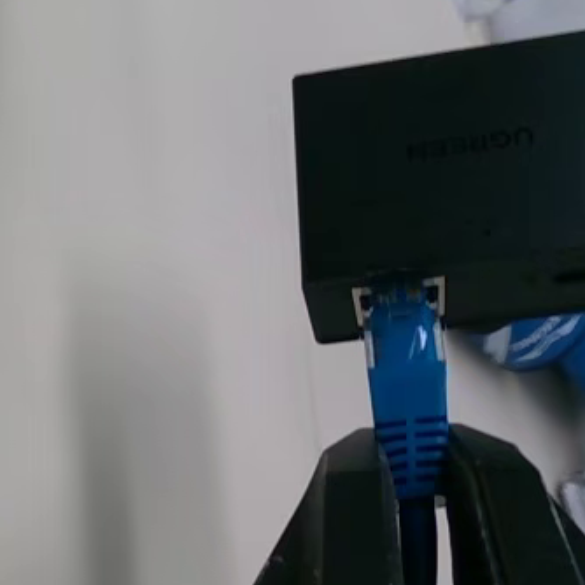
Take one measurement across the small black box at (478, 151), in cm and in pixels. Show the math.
Actual size ≈ 4.5 cm
Edges: (463, 52), (505, 320)
Size in pixels = √((505 − 463)² + (320 − 52)²) = 271 px
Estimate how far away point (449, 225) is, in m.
0.098
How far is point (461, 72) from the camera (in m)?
0.109
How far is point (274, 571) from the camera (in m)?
0.070
